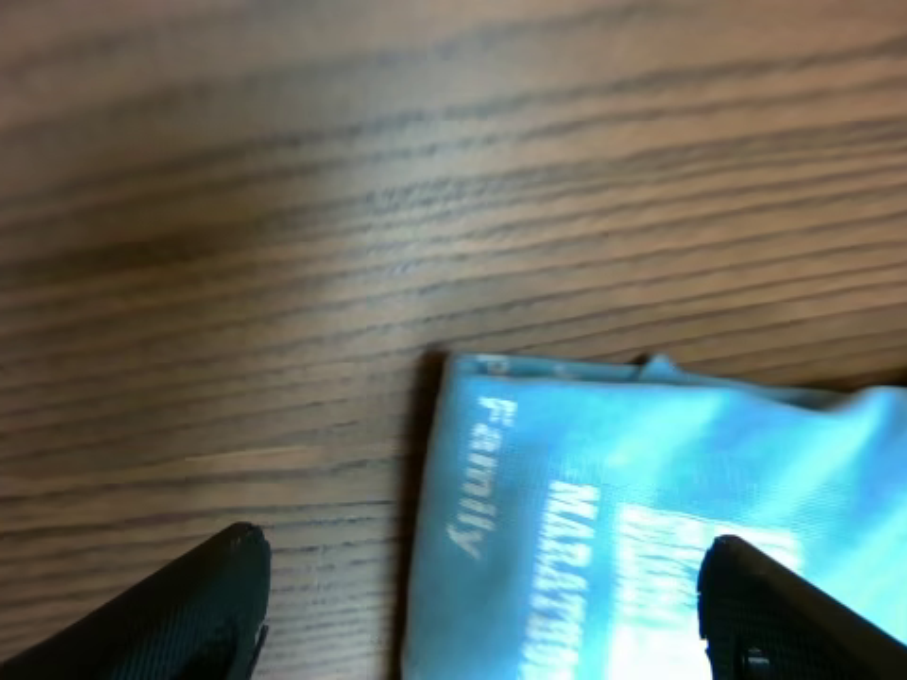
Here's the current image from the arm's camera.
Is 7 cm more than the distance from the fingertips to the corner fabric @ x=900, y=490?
No.
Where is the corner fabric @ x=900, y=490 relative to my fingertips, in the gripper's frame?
12.6 cm right, 5.0 cm down, 7.6 cm forward.
